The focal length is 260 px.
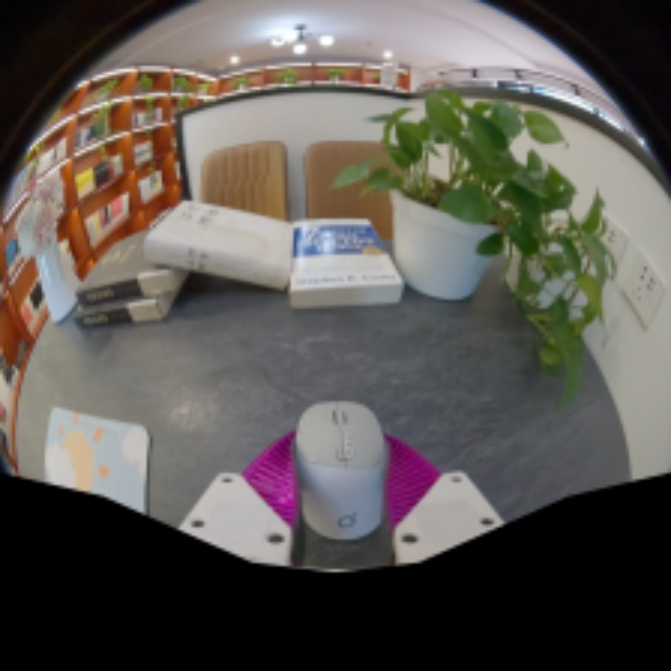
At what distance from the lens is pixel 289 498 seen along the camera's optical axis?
8.4cm

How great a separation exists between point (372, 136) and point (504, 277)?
104.8cm

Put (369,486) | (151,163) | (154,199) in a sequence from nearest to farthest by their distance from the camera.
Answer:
1. (369,486)
2. (151,163)
3. (154,199)

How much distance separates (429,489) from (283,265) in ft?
0.998

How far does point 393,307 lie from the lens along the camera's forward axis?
331mm

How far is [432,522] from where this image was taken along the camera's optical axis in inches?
2.61

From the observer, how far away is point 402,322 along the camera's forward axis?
0.312 meters

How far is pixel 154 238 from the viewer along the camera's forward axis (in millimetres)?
261

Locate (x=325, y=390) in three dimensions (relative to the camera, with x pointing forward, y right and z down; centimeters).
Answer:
(24.6, -1.1, 5.3)

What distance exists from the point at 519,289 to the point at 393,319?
164mm

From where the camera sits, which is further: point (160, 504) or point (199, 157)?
point (199, 157)

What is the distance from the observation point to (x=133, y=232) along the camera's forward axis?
1.689 m

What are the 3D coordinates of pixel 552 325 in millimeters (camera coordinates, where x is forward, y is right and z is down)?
(230, 258, -12)

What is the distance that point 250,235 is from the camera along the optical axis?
1.135 feet

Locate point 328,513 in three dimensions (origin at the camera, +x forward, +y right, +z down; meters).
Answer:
(0.118, -0.004, 0.097)

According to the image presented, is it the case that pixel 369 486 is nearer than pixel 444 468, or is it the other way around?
pixel 369 486

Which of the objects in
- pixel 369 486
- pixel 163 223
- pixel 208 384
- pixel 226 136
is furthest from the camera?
pixel 226 136

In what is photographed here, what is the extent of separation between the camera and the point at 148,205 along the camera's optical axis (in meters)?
1.860

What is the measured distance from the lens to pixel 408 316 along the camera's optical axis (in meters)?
0.320

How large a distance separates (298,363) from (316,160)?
0.785 meters

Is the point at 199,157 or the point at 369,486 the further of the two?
the point at 199,157

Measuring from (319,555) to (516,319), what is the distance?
388 mm

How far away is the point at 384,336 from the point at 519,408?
0.588 ft
